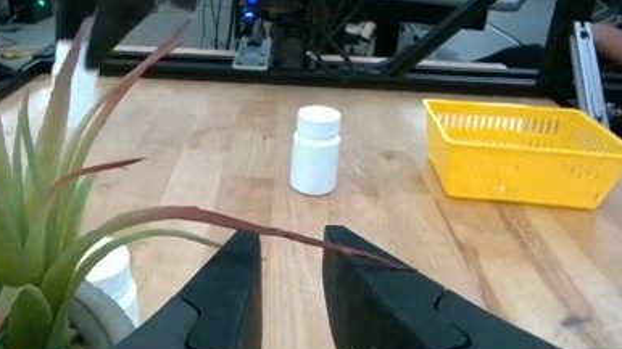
The bottle located at (316, 139) lies at roughly 439 millimetres from the camera.
In reality, the bottle located at (316, 139) is 38 millimetres wide.
Based on the photo, the length of the bottle located at (316, 139) is estimated at 77 millimetres.
